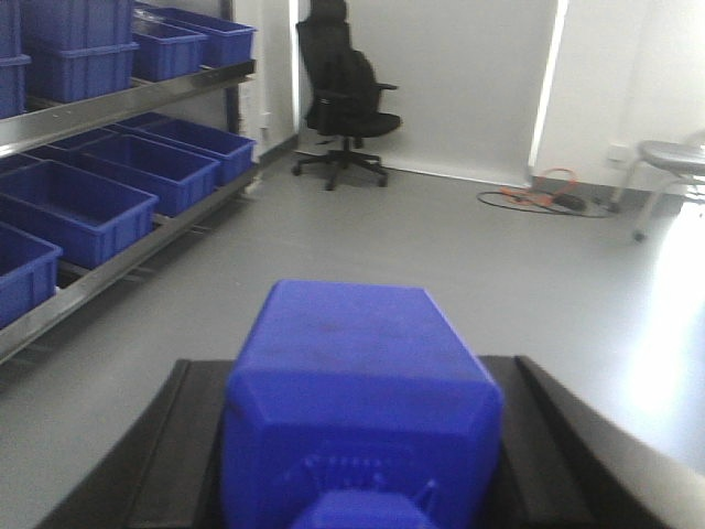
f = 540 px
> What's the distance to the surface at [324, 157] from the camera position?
3.64 m
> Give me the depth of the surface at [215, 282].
2.22 m
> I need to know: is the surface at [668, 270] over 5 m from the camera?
No
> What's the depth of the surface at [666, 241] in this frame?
2.88 m
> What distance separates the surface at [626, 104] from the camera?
3.18 m
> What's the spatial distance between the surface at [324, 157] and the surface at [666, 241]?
2.07 m
